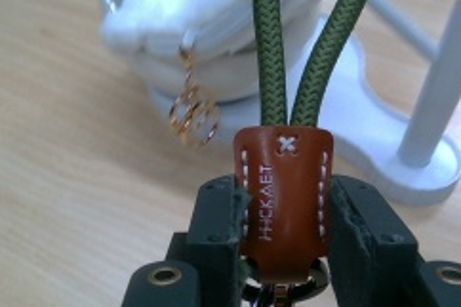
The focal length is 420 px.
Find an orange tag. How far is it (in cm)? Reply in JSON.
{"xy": [282, 155], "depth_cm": 8.9}
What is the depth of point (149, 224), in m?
0.238
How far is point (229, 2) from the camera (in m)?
0.178
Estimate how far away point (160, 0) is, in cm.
20.2
